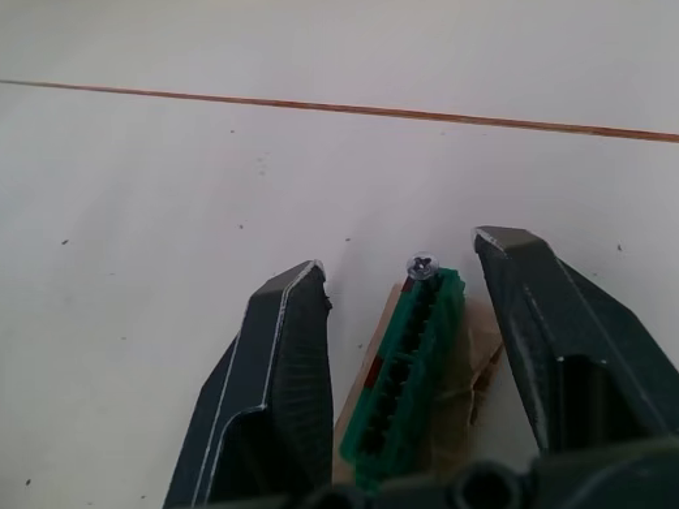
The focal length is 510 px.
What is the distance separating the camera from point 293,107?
18.9cm

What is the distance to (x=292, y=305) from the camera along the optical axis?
0.263 ft

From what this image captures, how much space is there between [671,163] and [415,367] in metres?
0.087

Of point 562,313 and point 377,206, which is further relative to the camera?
point 377,206

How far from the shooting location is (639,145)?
0.424 ft

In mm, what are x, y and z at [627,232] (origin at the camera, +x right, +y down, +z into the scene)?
(67, -5, 115)

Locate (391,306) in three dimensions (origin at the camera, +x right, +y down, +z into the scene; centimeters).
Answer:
(1.2, 1.2, 12.0)

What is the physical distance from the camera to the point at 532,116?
14.6 cm

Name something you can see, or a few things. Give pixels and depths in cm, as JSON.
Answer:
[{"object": "small screw", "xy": [421, 266], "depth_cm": 10.4}, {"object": "green block", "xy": [411, 358], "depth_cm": 9.7}]

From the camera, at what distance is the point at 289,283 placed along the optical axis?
8.6cm

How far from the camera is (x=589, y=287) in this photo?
0.230ft

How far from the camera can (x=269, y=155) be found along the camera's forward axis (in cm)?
17.7

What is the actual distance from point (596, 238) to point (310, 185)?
8.3cm

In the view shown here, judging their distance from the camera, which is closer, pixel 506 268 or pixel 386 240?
pixel 506 268

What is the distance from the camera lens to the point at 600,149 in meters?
0.132

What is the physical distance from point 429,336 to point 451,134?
7.7cm

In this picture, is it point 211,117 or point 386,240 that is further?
point 211,117

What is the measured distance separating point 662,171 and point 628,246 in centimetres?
2.6
